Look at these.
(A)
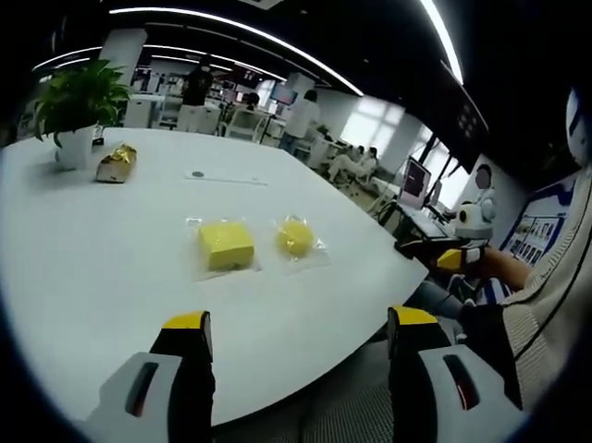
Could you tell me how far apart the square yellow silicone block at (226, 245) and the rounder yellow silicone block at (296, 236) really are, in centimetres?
16.3
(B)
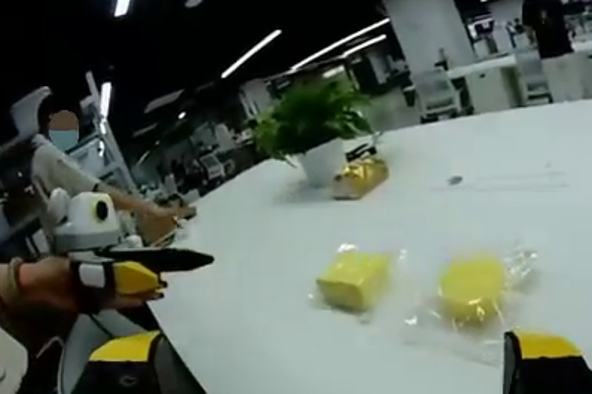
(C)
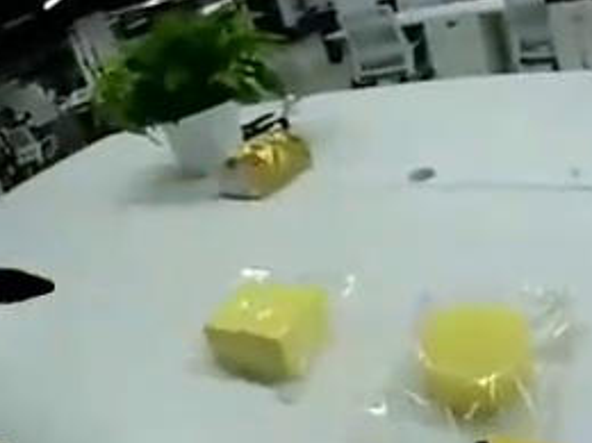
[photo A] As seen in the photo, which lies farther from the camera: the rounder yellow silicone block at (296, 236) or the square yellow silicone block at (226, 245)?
rounder yellow silicone block
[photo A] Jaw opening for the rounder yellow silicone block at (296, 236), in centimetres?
7.9
